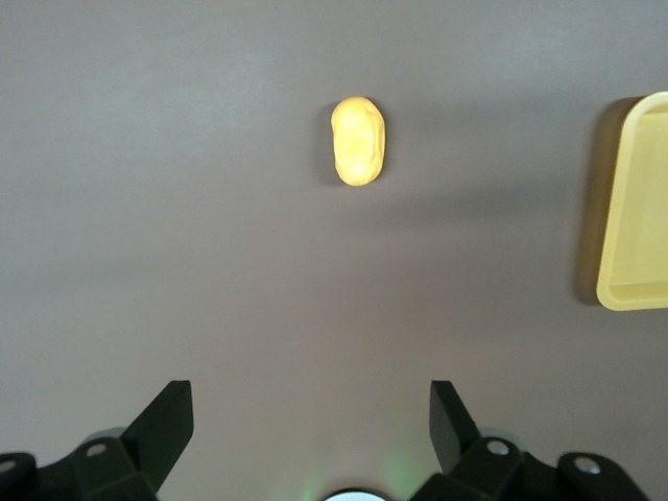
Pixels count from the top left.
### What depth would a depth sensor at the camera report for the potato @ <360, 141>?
~0.415 m.

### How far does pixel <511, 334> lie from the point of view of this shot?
~0.549 m.

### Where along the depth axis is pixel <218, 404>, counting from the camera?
~0.599 m.

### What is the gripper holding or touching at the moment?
Nothing

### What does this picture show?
A robot gripper's two black fingers are open above a plain grey surface with a small yellow, potato-like object and part of a pale yellow tray on it.

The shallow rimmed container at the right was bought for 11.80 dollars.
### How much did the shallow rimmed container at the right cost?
It cost 11.80 dollars.

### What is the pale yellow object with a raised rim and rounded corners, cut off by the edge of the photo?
A tray

